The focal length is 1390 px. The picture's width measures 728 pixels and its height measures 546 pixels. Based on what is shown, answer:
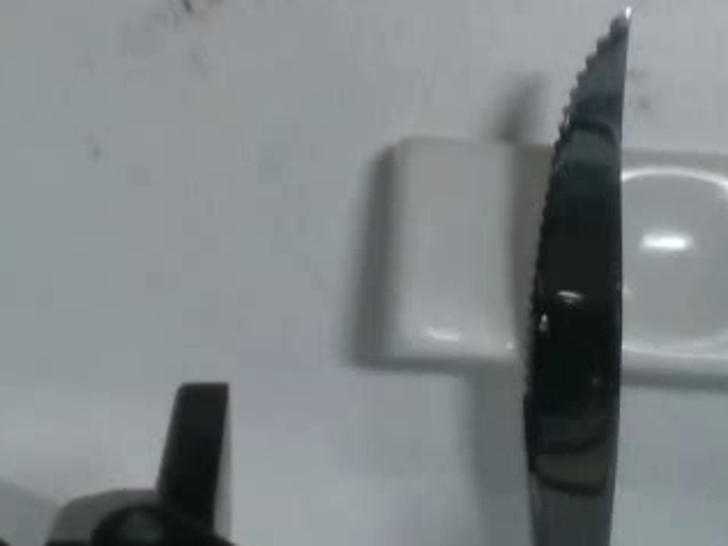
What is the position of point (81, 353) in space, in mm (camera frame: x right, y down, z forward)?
(-52, 15, 256)

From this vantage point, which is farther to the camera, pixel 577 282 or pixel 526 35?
pixel 526 35

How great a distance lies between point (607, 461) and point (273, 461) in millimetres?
60

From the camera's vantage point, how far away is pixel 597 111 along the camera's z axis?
25.0 centimetres

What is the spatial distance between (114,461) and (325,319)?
0.154ft

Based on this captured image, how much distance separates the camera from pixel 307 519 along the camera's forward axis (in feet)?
0.85

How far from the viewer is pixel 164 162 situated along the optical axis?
0.852 feet

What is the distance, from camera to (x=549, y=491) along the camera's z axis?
0.25 metres

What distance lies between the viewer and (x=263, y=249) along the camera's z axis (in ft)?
0.85

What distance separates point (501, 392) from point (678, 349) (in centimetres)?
3.4

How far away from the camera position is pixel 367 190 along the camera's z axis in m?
0.26

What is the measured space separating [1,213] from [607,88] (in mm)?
113

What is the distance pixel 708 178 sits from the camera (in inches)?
10.03

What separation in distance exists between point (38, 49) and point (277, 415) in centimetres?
8.2

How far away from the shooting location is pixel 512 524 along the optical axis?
10.34 inches

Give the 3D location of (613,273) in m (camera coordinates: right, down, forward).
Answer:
(0.043, 0.000, 0.246)

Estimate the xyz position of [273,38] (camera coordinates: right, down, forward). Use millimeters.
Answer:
(-17, -45, 263)

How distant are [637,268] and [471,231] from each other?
0.097ft

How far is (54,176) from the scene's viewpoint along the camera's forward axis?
257 mm
